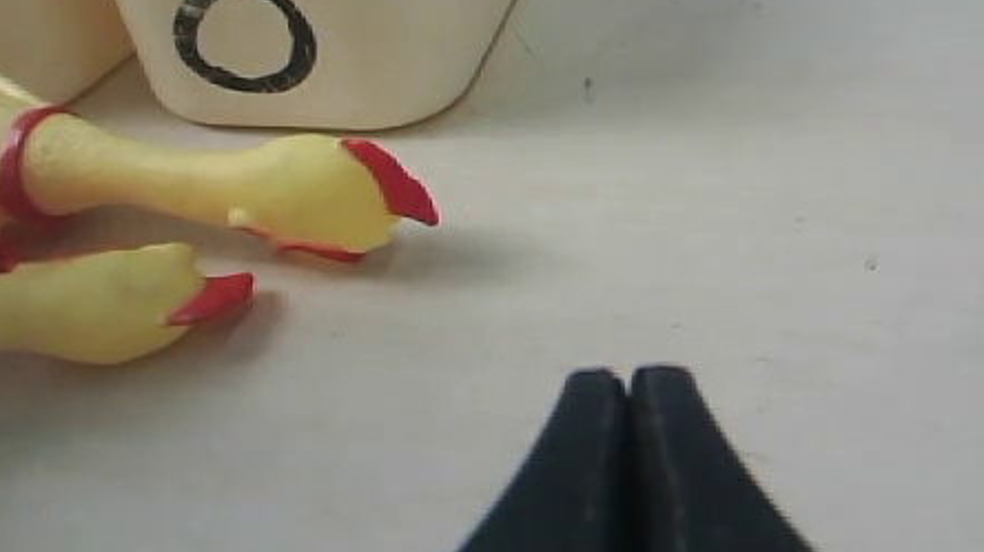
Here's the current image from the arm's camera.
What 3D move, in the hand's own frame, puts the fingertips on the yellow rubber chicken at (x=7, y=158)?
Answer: 229 mm to the left / 73 mm down / 288 mm forward
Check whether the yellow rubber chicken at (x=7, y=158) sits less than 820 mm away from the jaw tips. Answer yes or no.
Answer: yes
